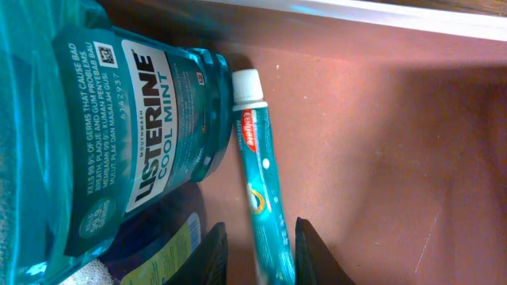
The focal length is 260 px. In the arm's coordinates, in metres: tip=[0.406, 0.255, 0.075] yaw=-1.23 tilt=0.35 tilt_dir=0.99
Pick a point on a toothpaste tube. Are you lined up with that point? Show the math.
Toothpaste tube: pixel (259, 169)
Going straight down, the gripper lands at: (274, 184)
Error right in the picture: about -0.008 m
Error up in the picture: about 0.011 m
Picture right, in the arm's axes = (cos(yaw), sin(yaw)) = (cos(-1.23), sin(-1.23)) = (0.334, -0.942)
Picture up, in the arm's axes = (-sin(yaw), cos(yaw)) = (0.942, 0.334)
Move = error right * picture right + error up * picture up = -0.008 * (0.334, -0.942) + 0.011 * (0.942, 0.334) = (0.008, 0.011) m
Goal = tip + move = (0.406, 0.255) + (0.008, 0.011) = (0.414, 0.266) m
Length of the move = sqrt(0.008^2 + 0.011^2) = 0.014 m
Lined up (within 0.02 m)? 0.014 < 0.02, so yes
